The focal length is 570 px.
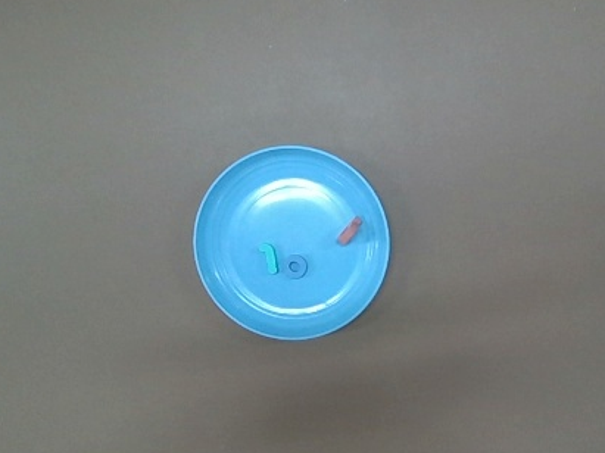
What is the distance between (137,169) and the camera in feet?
2.007

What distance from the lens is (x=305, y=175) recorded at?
594mm

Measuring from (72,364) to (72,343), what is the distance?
0.075ft

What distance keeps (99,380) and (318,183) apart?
318mm

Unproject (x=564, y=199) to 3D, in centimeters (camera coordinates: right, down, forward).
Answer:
(27.7, -2.9, 58.1)

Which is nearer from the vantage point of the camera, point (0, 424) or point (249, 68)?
point (249, 68)

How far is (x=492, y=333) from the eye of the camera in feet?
1.950

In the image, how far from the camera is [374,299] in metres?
0.603

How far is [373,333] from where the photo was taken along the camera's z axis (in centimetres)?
60.4

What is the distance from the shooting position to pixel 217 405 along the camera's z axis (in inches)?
24.45

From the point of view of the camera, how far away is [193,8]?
59.7 centimetres

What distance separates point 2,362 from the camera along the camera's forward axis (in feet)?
2.083

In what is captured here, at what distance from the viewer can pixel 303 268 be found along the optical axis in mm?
598

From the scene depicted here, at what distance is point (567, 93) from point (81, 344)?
576 mm

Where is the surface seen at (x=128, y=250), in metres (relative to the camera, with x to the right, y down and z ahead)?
(-0.179, 0.027, 0.618)

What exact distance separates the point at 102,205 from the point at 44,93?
122 millimetres

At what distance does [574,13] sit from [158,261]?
49.7 cm

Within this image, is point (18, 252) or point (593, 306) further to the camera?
point (18, 252)

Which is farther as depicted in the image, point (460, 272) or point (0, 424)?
point (0, 424)

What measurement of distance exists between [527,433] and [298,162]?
15.34 inches

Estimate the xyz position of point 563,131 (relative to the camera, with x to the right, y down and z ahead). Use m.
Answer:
(0.271, -0.099, 0.577)
